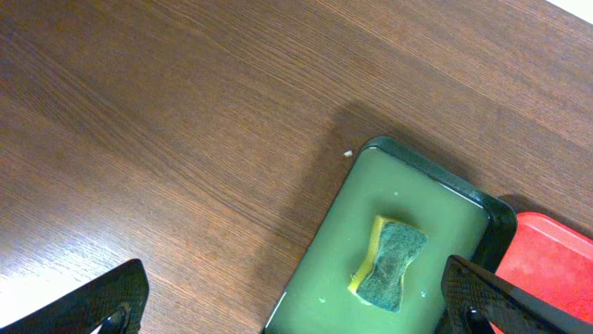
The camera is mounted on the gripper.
7.9 cm forward along the gripper axis — would that still leave it short of the red tray at pixel 547,264?
Answer:
yes
Must the jaws be moved left so they line up with the red tray at pixel 547,264?
Answer:
no
how far is the sponge at pixel 398,241 off the gripper centerline, left or right in cm?
Answer:
right by 11.0
How far in front of the tool tip does the sponge at pixel 398,241 sit along the gripper's pointing direction, ignoring sideways offset in cm? Number only.
Answer:
18.6
